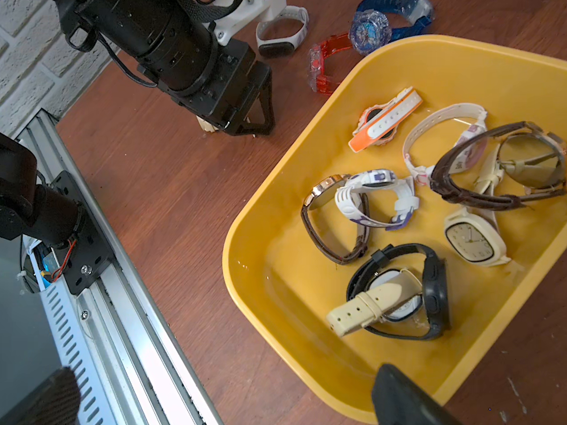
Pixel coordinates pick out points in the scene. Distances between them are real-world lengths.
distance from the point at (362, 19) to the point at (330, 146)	4.9 in
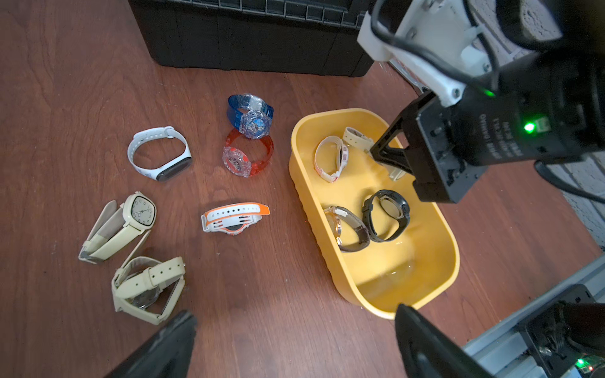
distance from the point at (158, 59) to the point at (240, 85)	4.6 in
